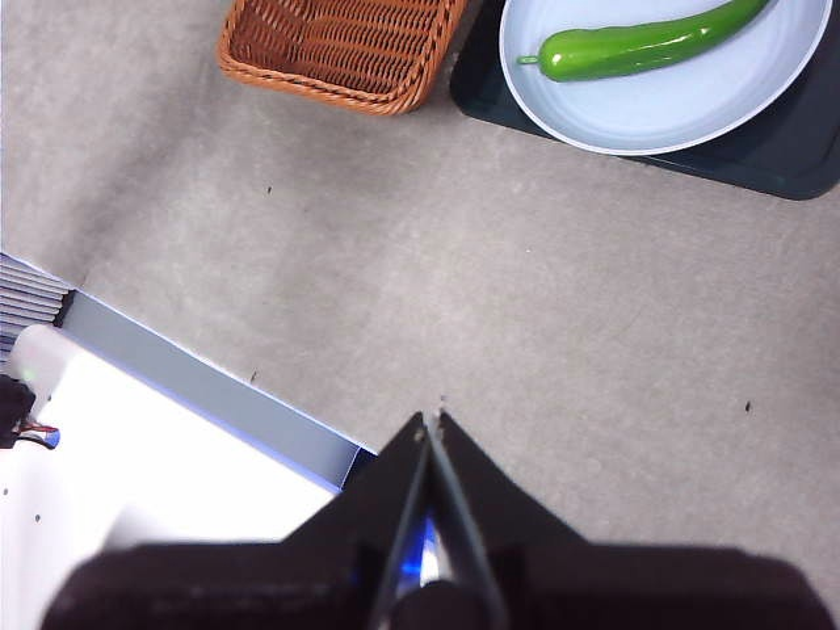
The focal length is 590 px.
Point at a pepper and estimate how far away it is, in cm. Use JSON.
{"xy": [639, 49], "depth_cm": 37.3}
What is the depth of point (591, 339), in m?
0.380
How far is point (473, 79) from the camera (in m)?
0.442
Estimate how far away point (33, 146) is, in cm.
61.7
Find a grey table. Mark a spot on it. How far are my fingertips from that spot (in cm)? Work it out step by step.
Where the fingertips would meet: pixel (435, 455), depth ≈ 12.3 cm
Grey table: pixel (565, 302), depth ≈ 39.0 cm
Ahead = object depth - fingertip depth = 39.0 - 12.3 = 26.7 cm
Right of the fingertips ≈ 8.8 cm
Down from the fingertips ≈ -3.7 cm
Distance = √(ahead² + right² + down²) = √(26.7² + 8.8² + (-3.7)²) = 28.4 cm
